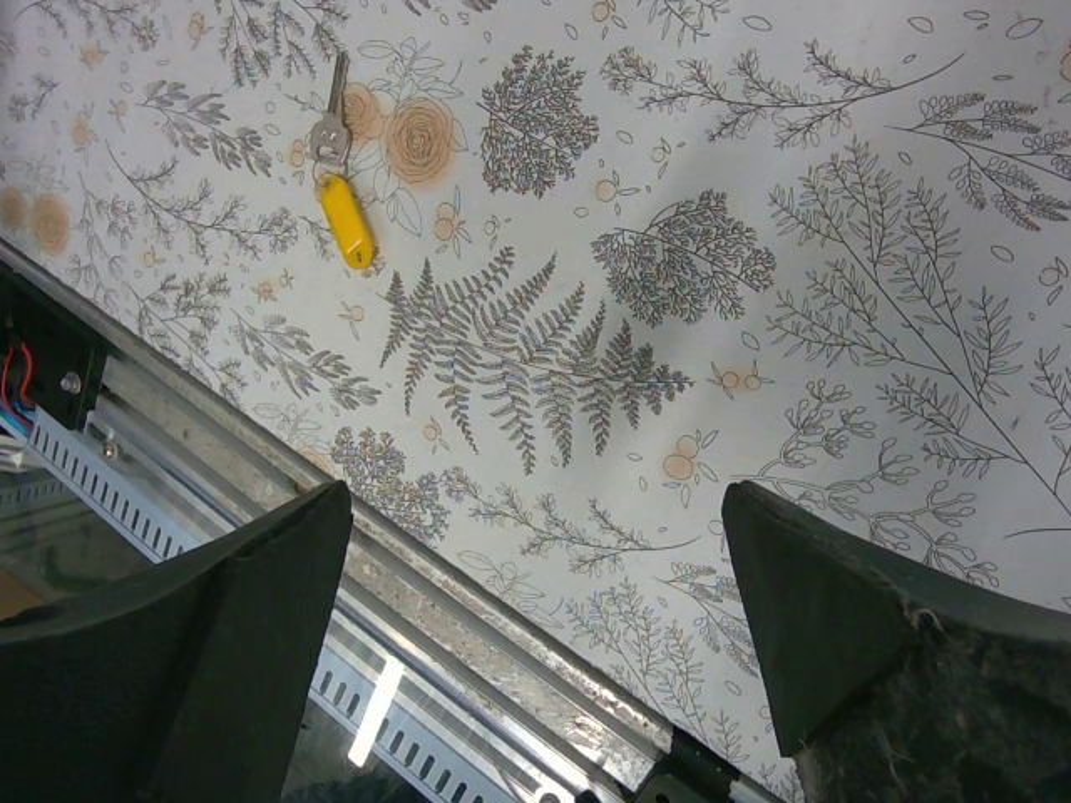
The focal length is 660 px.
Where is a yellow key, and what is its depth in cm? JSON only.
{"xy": [355, 241], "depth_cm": 32.7}
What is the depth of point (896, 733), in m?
0.079
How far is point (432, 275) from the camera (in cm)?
31.9
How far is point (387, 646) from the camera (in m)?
0.364
